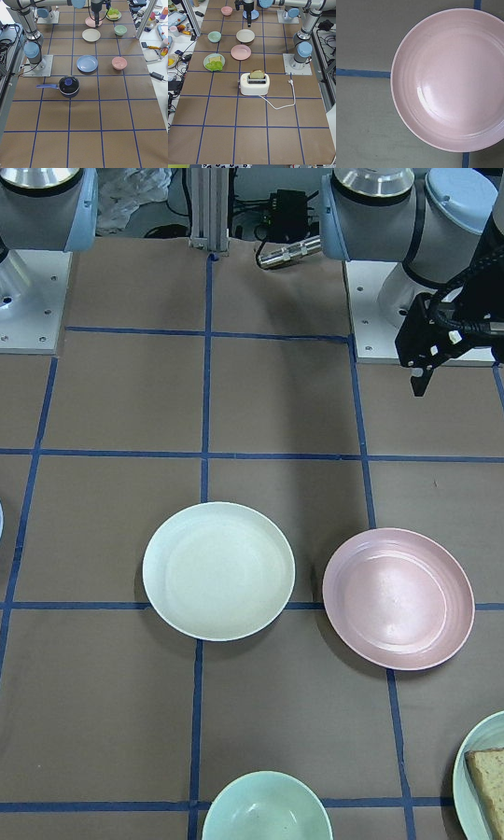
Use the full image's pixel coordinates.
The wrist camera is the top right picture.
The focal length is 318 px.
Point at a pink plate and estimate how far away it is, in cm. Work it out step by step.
Pixel: (461, 78)
Opposite edges: (462, 8), (462, 152)
Span in the image = 152 - 8 = 144 px
Actual span: about 20.8 cm
Distance from the camera = focal length * actual span / span in the image = 318 * 20.8 / 144 = 45.9 cm
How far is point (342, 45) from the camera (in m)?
0.47
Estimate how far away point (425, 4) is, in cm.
46.2
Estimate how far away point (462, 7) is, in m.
0.46
